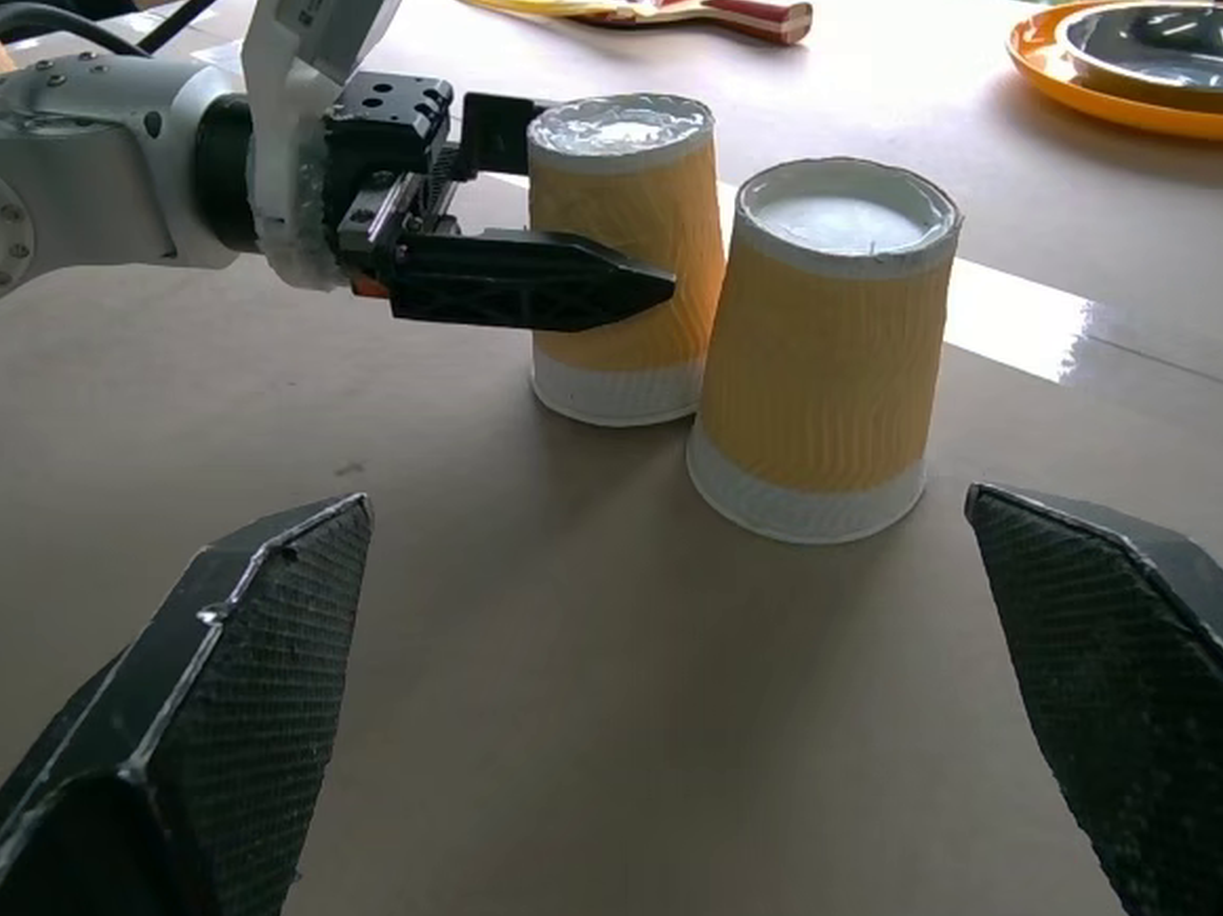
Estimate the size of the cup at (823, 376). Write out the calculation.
True size: about 10.1 cm
Opposite edges: (790, 542), (866, 162)
Size in the image = sqrt((866 - 790)^2 + (542 - 162)^2) = 388 px
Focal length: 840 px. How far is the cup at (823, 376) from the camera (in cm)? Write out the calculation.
Distance from the camera = focal length * true size / size in the image = 840 * 10.1 / 388 = 21.9 cm
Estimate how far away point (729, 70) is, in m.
0.512
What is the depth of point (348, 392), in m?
0.294
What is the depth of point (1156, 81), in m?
0.419
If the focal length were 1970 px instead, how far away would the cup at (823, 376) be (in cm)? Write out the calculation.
Distance from the camera = focal length * true size / size in the image = 1970 * 10.1 / 388 = 51.3 cm
